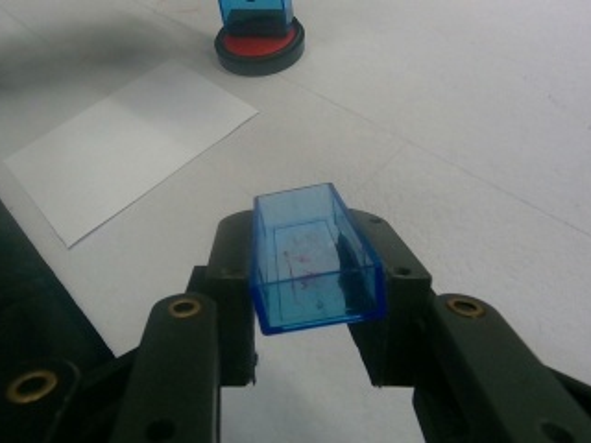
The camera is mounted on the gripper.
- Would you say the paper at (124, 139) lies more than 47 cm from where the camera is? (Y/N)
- N
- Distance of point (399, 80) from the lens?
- approximately 28.3 cm
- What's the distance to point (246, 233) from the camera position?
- approximately 9.6 cm
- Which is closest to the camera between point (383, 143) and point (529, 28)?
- point (383, 143)
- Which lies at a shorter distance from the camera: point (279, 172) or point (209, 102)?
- point (279, 172)
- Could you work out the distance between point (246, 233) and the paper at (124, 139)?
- approximately 20.8 cm
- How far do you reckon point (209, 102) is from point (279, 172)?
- approximately 8.6 cm
